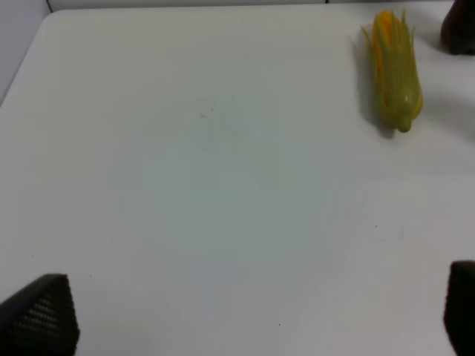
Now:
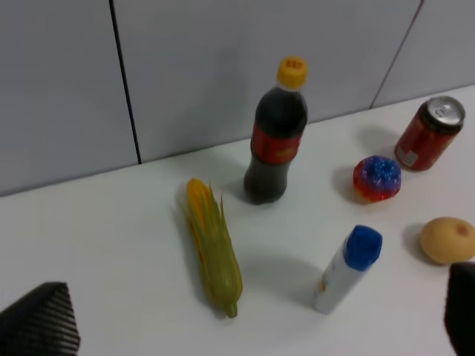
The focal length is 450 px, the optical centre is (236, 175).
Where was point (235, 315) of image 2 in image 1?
[407, 130]
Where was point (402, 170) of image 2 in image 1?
out of view
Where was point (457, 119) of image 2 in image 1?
out of view
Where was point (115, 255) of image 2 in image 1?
[285, 66]
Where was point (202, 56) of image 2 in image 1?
out of view
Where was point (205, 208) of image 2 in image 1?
[394, 32]
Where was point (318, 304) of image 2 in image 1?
out of view
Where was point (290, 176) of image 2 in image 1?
out of view
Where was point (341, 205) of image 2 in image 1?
out of view
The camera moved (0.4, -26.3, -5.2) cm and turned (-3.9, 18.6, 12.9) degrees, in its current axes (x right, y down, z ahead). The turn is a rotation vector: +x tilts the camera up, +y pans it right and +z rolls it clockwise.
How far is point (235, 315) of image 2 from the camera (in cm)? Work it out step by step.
Match in image 1: (407, 130)
Lens distortion: small
Corrected for the turn = (407, 130) rotated by (3.9, -18.6, -12.9) degrees = (239, 83)
Shift in y = 83 - 315 = -232 px
Pixels from centre = 83 - 175 = -92 px
Depth = (focal length * move down - pixels from centre * move ahead) / shift = (450 * (-26.3) - (-92) * (-5.2)) / (-232) = (-11835 - 478.4) / (-232) = -12313.4 / (-232) = 53.1 cm
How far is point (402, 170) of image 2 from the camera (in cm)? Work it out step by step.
Match in image 1: out of view, so can't triangulate
Depth: about 71.5 cm
